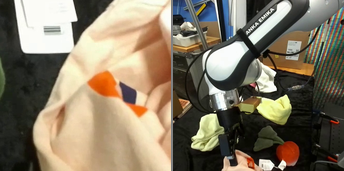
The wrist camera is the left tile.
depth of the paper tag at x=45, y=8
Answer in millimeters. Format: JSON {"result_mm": 209}
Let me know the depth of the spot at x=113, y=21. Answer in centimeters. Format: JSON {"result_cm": 21.6}
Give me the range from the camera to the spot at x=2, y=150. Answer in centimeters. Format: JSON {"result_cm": 18.3}
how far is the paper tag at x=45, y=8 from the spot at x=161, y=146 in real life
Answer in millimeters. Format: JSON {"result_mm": 96}
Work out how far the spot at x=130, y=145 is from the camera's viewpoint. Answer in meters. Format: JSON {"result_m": 0.163}
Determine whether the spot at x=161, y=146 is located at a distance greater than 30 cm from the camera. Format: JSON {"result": false}
